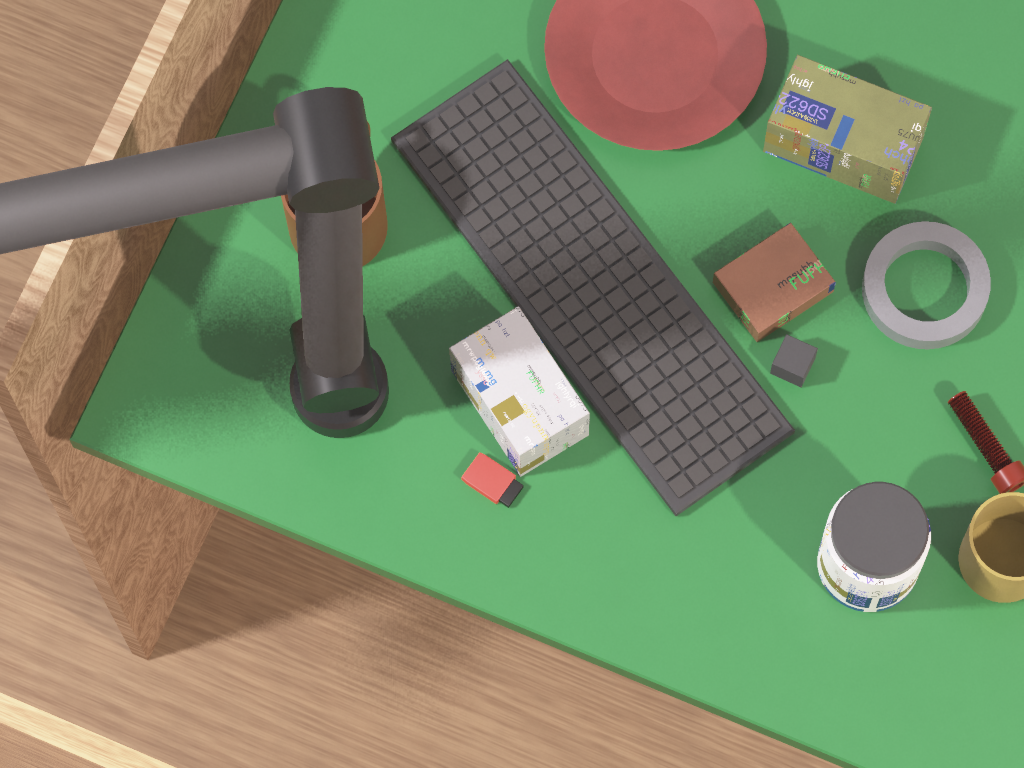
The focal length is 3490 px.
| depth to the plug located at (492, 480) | 3.06 metres |
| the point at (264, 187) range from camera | 2.52 metres |
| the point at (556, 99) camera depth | 3.18 metres |
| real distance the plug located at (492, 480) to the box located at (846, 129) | 0.44 metres |
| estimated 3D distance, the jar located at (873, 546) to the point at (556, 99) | 0.54 metres |
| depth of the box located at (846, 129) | 3.08 metres |
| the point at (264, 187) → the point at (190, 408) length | 0.61 metres |
